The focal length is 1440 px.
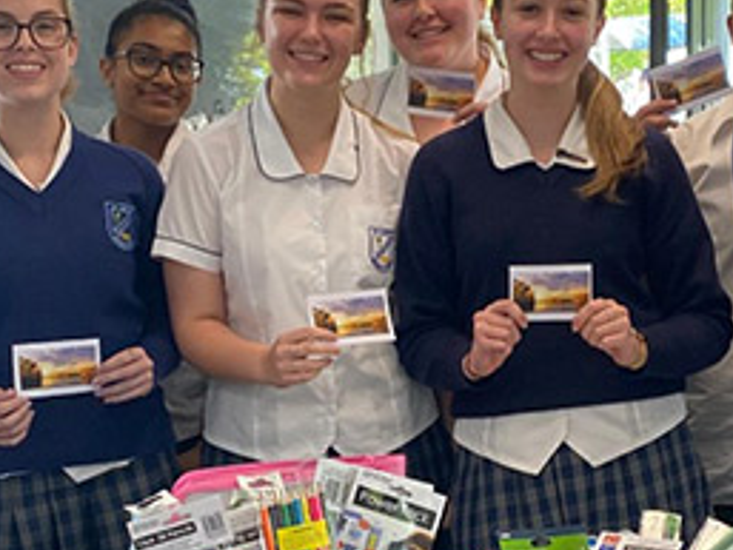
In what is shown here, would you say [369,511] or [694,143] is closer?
[369,511]

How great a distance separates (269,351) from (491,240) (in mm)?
432

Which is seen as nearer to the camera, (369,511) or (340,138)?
(369,511)

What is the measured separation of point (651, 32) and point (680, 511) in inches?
153

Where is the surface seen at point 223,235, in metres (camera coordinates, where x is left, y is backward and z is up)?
(0.26, -2.67, 0.07)

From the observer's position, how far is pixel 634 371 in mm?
2502

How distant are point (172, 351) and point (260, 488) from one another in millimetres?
1126

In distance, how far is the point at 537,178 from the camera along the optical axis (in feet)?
8.37

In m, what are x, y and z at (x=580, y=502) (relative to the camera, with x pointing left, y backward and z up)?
(-0.37, -2.48, -0.40)

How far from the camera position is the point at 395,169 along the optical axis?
2733mm

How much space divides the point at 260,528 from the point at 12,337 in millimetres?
1153

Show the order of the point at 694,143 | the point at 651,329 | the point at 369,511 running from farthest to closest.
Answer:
the point at 694,143
the point at 651,329
the point at 369,511

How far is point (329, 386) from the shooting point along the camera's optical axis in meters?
2.61

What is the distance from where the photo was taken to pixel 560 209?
2523mm

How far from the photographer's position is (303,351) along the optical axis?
245 centimetres

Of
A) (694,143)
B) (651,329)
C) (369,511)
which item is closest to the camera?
(369,511)

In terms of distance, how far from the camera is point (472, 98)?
9.69 feet

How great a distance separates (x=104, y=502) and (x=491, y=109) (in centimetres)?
100

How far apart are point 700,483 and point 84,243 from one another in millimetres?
1205

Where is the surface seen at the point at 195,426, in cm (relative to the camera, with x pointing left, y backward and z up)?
(36, -303, -32)

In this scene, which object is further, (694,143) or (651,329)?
(694,143)

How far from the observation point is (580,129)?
258 centimetres

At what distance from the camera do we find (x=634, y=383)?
2.52m
